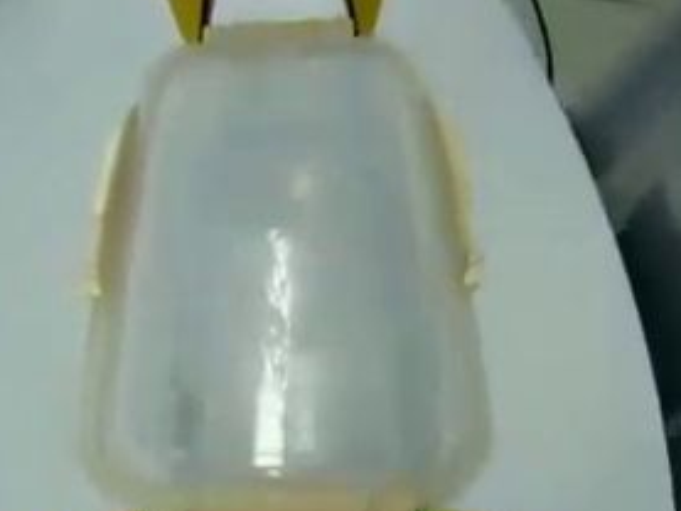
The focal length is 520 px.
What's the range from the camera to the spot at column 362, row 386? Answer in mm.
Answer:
199 mm
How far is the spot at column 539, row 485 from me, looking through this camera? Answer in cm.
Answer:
20.9 cm
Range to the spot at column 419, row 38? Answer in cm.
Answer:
36.2 cm
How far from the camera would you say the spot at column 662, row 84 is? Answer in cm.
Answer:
27.0 cm
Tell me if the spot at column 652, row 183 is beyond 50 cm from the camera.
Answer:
Nope
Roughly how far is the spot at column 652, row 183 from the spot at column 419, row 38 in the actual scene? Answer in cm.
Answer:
19.5 cm
